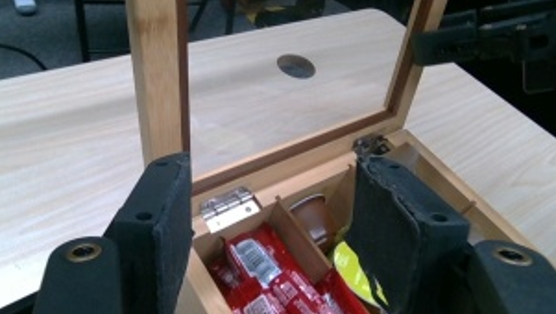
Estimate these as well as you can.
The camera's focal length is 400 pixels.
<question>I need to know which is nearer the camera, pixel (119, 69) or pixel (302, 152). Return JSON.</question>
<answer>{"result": "pixel (302, 152)"}</answer>
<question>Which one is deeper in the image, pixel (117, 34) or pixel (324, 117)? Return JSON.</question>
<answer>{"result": "pixel (117, 34)"}</answer>
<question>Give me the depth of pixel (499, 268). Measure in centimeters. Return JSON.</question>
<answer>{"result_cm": 6.7}</answer>
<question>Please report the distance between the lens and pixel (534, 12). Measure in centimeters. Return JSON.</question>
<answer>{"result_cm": 28.8}</answer>
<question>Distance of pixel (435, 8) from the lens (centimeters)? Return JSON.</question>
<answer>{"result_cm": 28.1}</answer>
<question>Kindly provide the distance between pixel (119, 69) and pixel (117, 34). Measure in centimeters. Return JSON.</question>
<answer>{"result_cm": 118.6}</answer>
